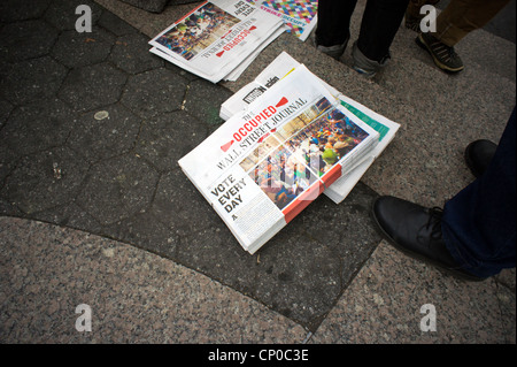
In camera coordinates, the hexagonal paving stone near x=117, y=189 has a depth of 78.7cm.
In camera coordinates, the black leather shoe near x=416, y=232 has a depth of 72.8cm.
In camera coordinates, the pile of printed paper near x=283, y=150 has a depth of 76.0cm.
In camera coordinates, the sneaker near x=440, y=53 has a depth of 106.7cm.
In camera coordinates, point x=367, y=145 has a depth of 75.9cm.
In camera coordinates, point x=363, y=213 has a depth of 78.2cm.
